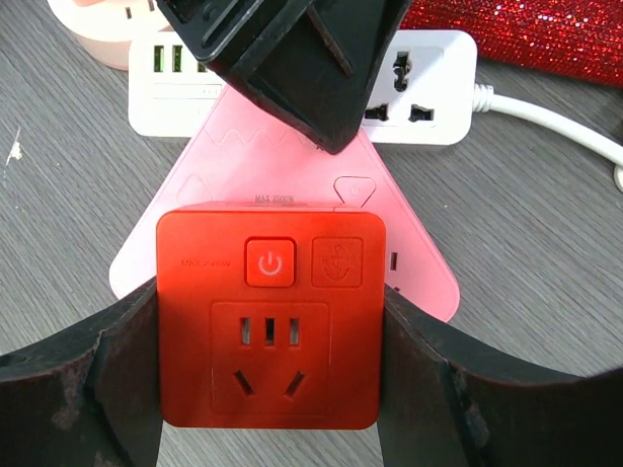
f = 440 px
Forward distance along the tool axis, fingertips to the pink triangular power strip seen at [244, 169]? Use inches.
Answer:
That'd be 2.0 inches.
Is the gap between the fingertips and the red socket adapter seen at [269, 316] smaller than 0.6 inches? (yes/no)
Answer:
no
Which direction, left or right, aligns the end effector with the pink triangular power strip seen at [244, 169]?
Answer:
That's left.
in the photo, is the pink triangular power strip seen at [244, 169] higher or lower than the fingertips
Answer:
In the photo, the pink triangular power strip seen at [244, 169] appears higher than the fingertips.
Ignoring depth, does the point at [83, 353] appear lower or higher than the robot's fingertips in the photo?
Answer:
The point at [83, 353] is lower in the photo.
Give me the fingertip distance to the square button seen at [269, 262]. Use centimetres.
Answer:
The fingertips are 3.8 centimetres from the square button seen at [269, 262].
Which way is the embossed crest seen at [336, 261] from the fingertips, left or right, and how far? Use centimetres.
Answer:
From here, 1.8 centimetres right.
